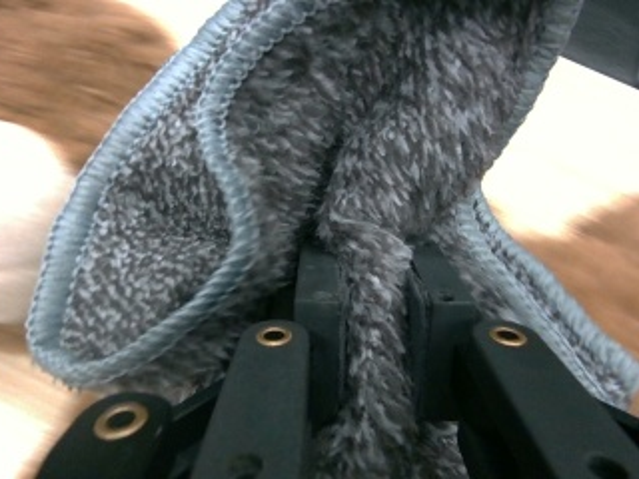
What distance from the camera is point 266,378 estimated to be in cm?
6.1

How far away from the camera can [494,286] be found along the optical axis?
0.323ft

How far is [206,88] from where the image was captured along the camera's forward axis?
7.9 cm

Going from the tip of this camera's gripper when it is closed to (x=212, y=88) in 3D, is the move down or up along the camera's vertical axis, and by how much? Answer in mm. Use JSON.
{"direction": "up", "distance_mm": 34}

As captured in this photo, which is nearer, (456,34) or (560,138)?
(456,34)

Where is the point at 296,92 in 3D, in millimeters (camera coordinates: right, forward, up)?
(-4, 83, 28)

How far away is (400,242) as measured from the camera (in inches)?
3.53

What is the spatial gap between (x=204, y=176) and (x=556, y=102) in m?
0.33

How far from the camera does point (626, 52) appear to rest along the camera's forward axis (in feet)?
4.97

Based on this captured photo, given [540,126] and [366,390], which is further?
[540,126]

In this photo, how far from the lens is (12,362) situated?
0.623 feet

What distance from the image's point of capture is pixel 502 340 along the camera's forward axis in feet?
0.23

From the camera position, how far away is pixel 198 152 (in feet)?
0.26

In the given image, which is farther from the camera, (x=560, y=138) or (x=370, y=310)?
(x=560, y=138)

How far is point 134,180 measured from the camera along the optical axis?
84 mm

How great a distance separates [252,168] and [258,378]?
0.132 feet

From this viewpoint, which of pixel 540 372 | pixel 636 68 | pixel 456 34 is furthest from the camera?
pixel 636 68

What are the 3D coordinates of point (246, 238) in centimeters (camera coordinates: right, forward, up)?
(-1.4, 8.4, 0.0)

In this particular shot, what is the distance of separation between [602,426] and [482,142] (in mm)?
55

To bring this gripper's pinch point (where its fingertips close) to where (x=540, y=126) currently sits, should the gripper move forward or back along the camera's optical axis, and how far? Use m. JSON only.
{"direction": "forward", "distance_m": 0.200}

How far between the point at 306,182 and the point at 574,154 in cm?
28.6

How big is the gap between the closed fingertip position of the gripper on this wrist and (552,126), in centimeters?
27.2

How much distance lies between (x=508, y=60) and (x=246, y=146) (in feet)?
0.17

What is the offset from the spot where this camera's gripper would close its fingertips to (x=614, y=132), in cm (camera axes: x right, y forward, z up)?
(21.2, 20.9, 8.7)

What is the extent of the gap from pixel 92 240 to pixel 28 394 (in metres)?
0.14

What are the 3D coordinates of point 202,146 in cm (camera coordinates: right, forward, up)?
(-2.1, 8.0, 1.7)

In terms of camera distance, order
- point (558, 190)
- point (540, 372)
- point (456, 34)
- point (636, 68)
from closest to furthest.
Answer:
point (540, 372), point (456, 34), point (558, 190), point (636, 68)
